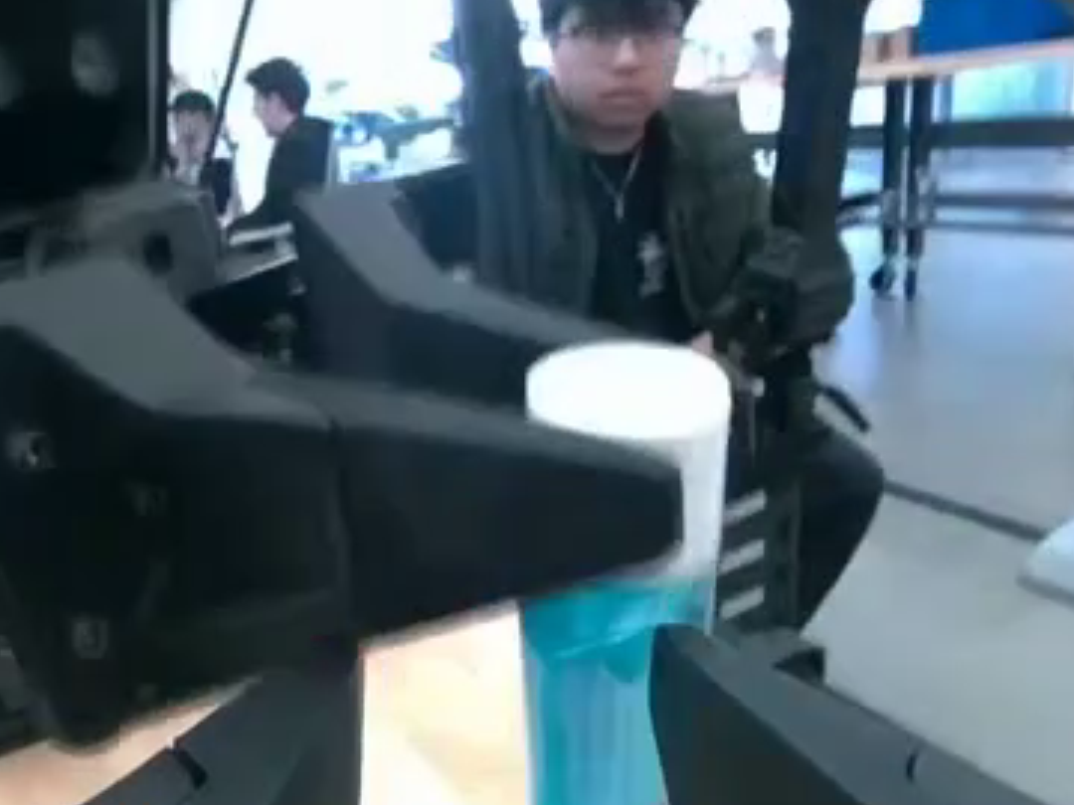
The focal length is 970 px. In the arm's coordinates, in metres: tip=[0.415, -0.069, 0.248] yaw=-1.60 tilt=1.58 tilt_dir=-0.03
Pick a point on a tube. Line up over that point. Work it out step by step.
Tube: at (610, 749)
Going straight down, the gripper lands at: (502, 657)
Offset right in the image ≈ 0.010 m
Offset up in the image ≈ 0.000 m
Image right, in the arm's axes = (cos(yaw), sin(yaw)) = (cos(-1.60), sin(-1.60)) = (-0.029, -1.000)
Image up, in the arm's axes = (-sin(yaw), cos(yaw)) = (1.000, -0.029)
Move = offset right · image right + offset up · image up = 0.010 · (-0.029, -1.000) + 0.000 · (1.000, -0.029) = (0.000, -0.010) m
Target = tip + move = (0.415, -0.069) + (0.000, -0.010) = (0.415, -0.079) m
Length of the move = √(0.000² + (-0.010)²) = 0.010 m
Lined up before moving (within 0.02 m)? 0.010 < 0.02, so yes
